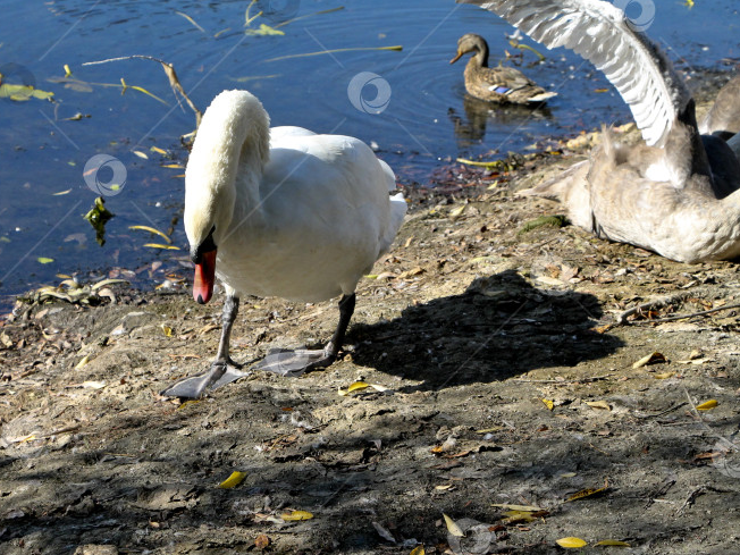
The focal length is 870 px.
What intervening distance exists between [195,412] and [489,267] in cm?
274

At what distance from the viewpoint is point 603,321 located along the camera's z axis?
537cm

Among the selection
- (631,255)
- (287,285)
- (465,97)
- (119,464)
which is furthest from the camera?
(465,97)

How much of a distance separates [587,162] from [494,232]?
100cm

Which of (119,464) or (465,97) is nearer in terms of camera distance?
(119,464)

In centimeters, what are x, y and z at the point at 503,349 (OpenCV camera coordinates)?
(79, 42, 515)

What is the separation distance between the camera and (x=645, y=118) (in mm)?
7027

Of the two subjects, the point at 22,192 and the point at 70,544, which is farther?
the point at 22,192

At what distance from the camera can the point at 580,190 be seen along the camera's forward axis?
727cm

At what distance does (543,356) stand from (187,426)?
2.04 meters

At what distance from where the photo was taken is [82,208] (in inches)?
329

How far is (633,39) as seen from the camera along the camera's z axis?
6.48 meters

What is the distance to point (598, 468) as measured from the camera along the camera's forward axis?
3.62m

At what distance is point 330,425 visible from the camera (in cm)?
431

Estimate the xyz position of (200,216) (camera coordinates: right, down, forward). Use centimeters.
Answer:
(-79, -28, 404)

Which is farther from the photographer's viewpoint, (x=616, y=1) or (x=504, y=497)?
(x=616, y=1)

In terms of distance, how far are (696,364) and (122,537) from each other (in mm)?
2992

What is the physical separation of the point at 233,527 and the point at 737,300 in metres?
3.55

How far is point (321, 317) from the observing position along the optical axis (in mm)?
6214

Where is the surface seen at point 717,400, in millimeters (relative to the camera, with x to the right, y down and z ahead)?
(1638, 578, 4134)

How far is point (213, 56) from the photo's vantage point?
11.5 m

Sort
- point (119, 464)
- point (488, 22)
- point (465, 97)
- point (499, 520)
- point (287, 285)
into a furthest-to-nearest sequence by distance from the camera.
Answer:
point (488, 22) → point (465, 97) → point (287, 285) → point (119, 464) → point (499, 520)

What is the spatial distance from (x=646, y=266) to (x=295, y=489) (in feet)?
11.9
